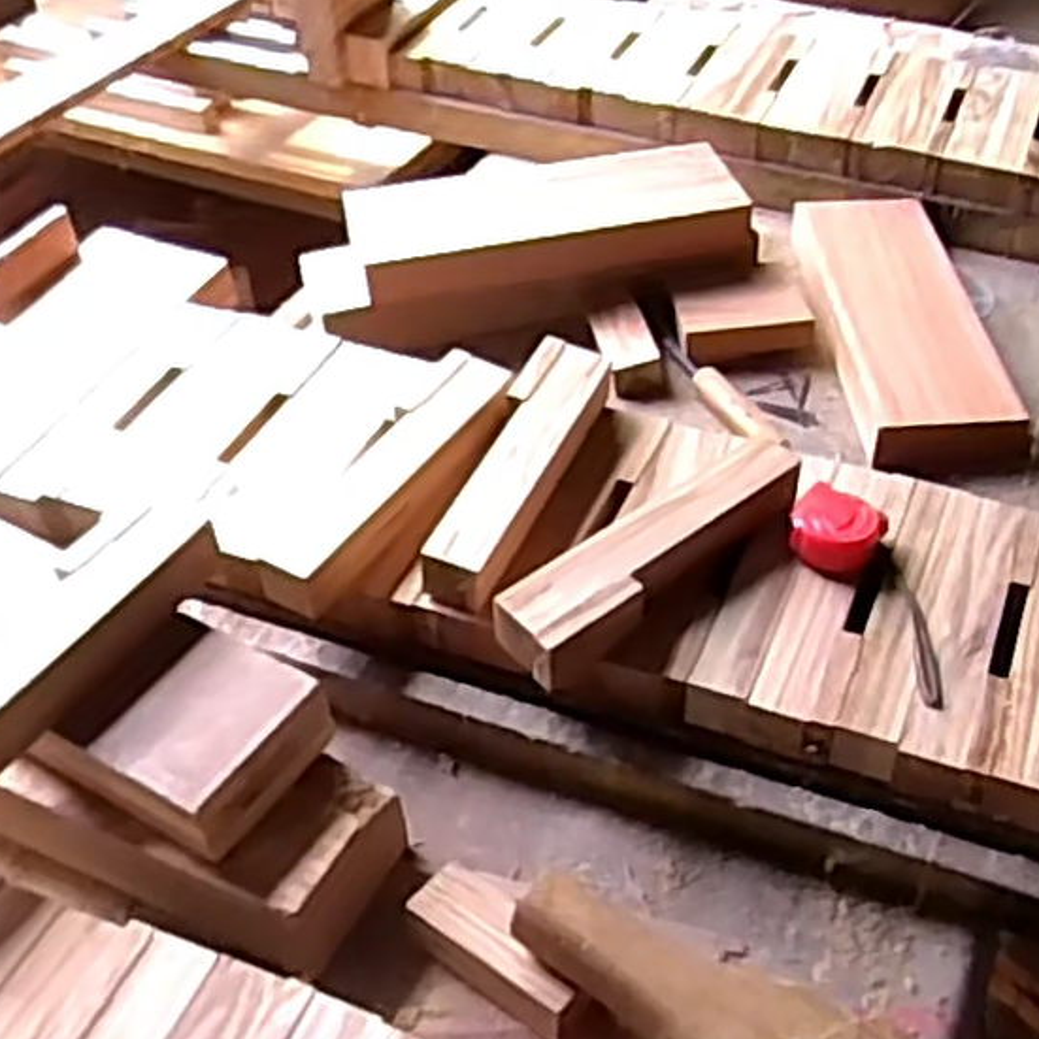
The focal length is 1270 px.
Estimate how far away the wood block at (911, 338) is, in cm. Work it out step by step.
Edges: (858, 200), (962, 475)
Real size ≈ 28.7 cm
Apparent size = √((962 − 858)² + (475 − 200)²) = 294 px
Depth = focal length × real size ÷ apparent size = 1270 × 28.7 ÷ 294 = 124.0 cm
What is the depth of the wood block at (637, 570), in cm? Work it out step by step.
Edges: (511, 659), (789, 450)
Real size ≈ 24.3 cm
Apparent size = √((789 − 511)² + (659 − 450)²) = 348 px
Depth = focal length × real size ÷ apparent size = 1270 × 24.3 ÷ 348 = 88.7 cm
